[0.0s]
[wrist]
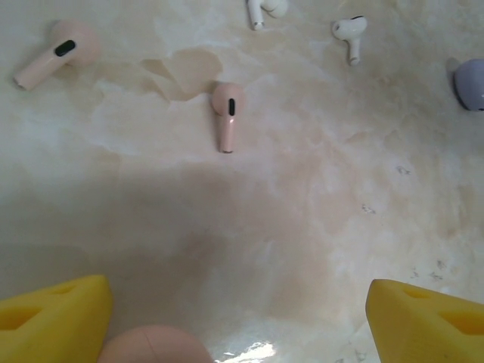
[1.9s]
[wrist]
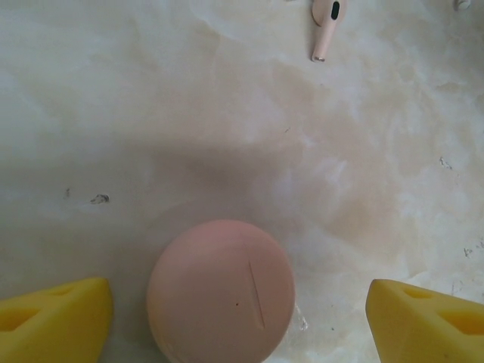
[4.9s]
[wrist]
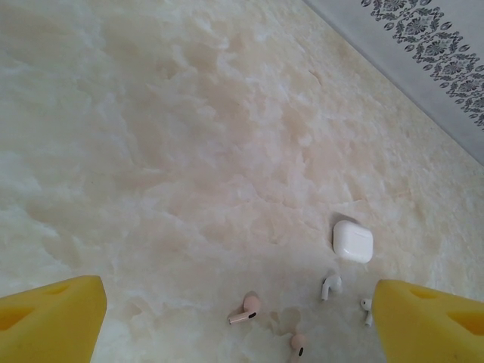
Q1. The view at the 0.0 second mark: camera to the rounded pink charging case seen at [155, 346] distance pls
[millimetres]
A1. About 104 mm

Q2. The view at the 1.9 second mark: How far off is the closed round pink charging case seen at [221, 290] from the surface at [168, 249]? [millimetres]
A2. About 23 mm

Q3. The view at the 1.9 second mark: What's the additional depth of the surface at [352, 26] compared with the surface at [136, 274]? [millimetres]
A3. About 49 mm

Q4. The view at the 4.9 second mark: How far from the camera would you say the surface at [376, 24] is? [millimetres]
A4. About 477 mm

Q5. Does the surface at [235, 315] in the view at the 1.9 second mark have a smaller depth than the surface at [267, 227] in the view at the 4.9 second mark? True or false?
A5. True

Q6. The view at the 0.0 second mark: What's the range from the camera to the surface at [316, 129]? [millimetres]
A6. About 174 mm

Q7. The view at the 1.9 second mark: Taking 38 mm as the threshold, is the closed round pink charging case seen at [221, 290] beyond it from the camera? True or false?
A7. True

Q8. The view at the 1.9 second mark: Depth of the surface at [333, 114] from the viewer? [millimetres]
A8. About 137 mm

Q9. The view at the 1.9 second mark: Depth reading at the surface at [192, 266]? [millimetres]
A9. About 87 mm

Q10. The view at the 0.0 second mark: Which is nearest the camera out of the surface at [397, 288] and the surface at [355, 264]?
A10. The surface at [397, 288]

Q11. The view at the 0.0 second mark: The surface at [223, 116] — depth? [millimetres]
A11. About 135 mm

